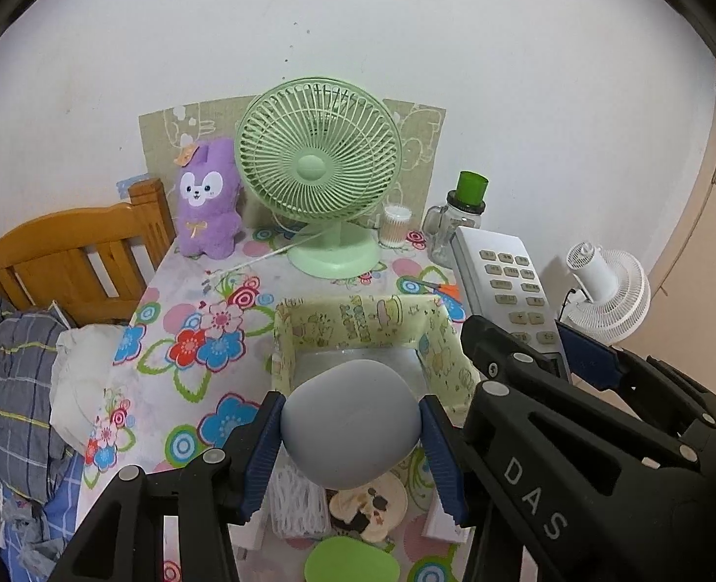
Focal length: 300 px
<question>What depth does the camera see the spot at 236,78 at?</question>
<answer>40.7 cm</answer>
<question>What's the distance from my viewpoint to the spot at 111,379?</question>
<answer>31.6 cm</answer>
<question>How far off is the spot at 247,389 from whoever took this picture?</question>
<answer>34.6 cm</answer>
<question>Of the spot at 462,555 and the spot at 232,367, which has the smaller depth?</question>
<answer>the spot at 462,555</answer>
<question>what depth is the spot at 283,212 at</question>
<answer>42.5 cm</answer>
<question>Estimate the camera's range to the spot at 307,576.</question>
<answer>18.7 cm</answer>
